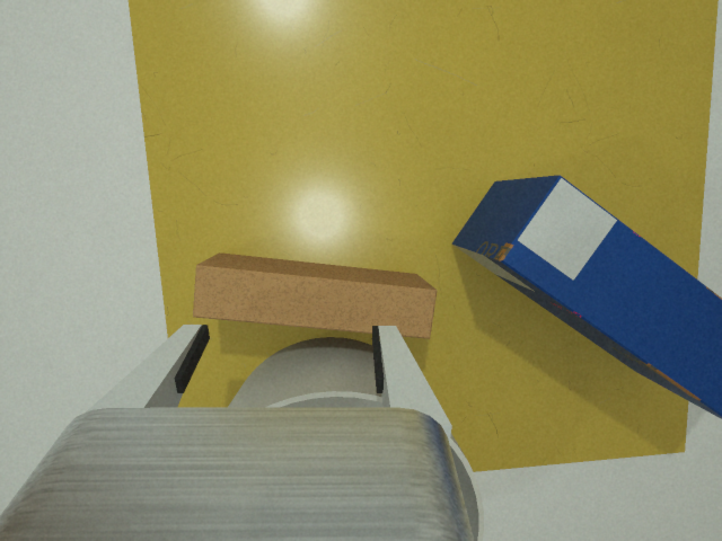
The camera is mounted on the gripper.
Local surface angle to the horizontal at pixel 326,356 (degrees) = 87 degrees
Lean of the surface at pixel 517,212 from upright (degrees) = 0 degrees
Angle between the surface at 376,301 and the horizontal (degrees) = 0 degrees
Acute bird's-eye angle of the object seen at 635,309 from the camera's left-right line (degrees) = 34 degrees
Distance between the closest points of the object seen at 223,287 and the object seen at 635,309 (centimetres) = 2.4 cm
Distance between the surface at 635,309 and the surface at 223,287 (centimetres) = 16.4 cm
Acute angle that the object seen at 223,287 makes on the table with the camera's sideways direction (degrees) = 7 degrees
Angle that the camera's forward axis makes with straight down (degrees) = 10 degrees
